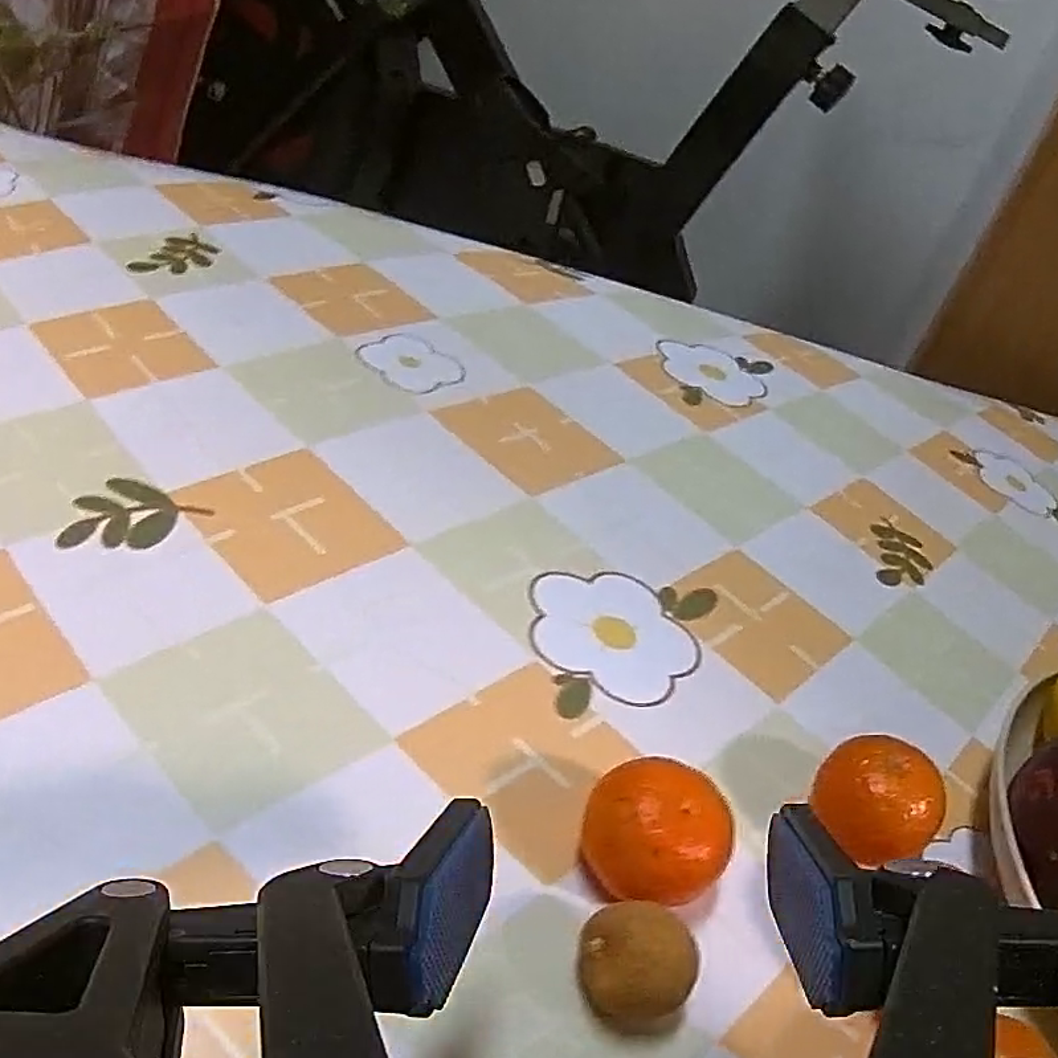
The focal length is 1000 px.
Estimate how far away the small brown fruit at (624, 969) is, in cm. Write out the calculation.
Actual size ≈ 2.6 cm
Edges: (576, 969), (699, 969)
Size in pixels = 699 - 576 = 123 px
Depth = focal length · actual size / size in pixels = 1000 · 2.6 / 123 = 21.1 cm
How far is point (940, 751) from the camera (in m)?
0.315
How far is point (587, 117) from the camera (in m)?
1.234
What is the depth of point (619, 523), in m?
0.341
